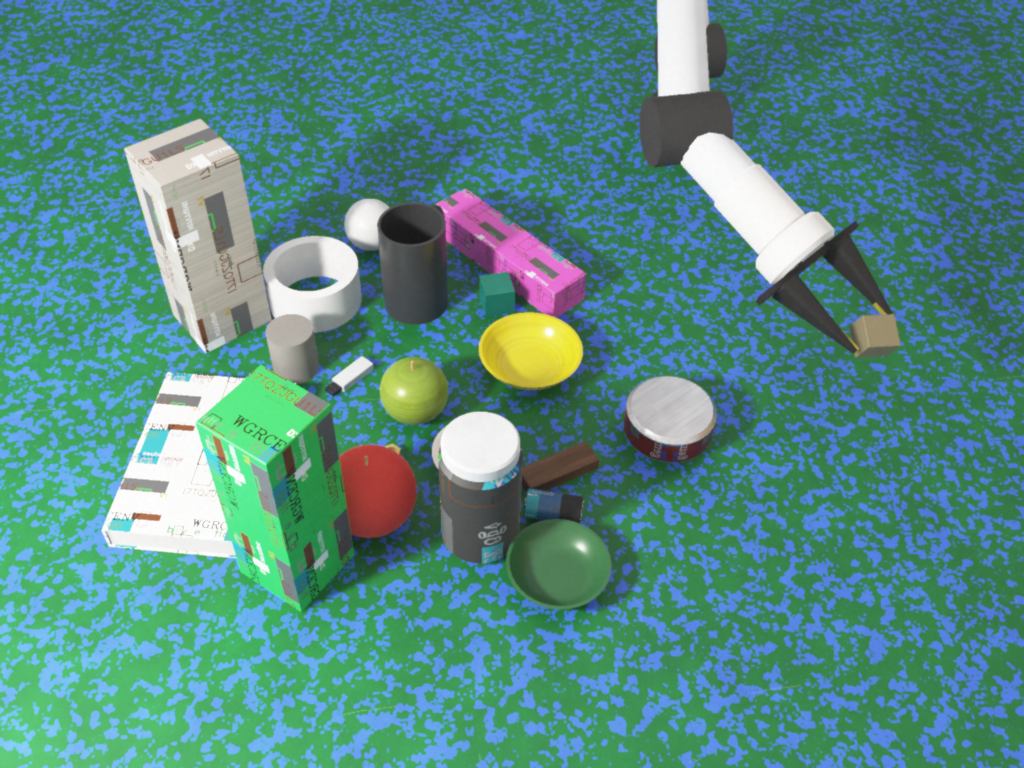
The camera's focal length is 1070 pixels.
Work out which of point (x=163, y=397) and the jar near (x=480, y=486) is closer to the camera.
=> jar near (x=480, y=486)
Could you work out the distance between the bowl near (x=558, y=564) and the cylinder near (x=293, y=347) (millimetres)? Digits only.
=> 329
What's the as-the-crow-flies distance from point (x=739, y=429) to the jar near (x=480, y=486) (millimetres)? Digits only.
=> 314
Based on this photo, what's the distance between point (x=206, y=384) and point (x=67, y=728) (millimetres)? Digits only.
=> 337
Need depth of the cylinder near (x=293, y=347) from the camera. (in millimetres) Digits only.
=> 1022
